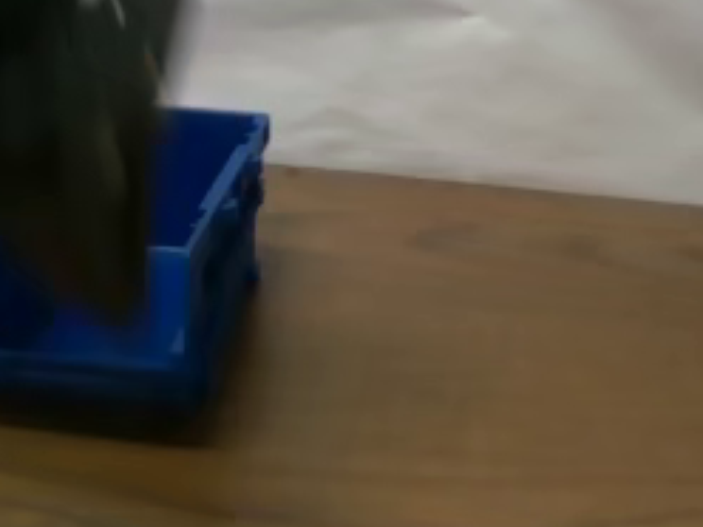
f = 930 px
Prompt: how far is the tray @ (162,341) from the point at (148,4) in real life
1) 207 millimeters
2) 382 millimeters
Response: 1

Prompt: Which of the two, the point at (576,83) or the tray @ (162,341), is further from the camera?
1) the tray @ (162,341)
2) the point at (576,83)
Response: 2

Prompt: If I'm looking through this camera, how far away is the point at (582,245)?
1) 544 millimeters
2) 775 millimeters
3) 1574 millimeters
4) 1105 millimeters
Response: 1

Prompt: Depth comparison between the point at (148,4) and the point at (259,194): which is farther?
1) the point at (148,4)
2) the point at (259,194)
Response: 2

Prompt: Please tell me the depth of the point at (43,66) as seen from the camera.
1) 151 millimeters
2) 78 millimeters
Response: 1

